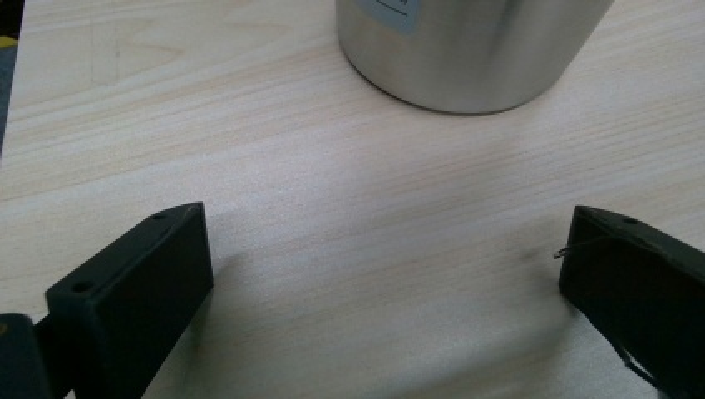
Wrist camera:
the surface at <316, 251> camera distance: 10.6 centimetres
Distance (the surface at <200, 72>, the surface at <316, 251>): 8.6 centimetres
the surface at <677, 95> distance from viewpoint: 13.1 centimetres
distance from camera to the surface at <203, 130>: 12.6 centimetres
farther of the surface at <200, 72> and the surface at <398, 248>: The surface at <200, 72>
